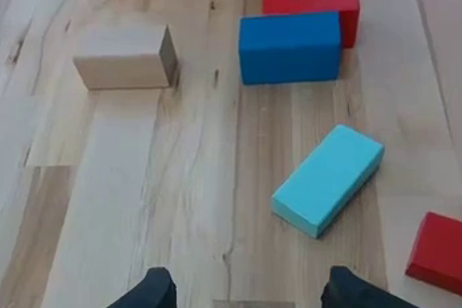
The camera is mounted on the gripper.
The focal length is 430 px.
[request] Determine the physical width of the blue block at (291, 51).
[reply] 39 millimetres
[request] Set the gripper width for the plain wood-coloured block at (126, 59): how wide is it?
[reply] 41 millimetres
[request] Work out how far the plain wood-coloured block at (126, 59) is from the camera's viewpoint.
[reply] 273 millimetres
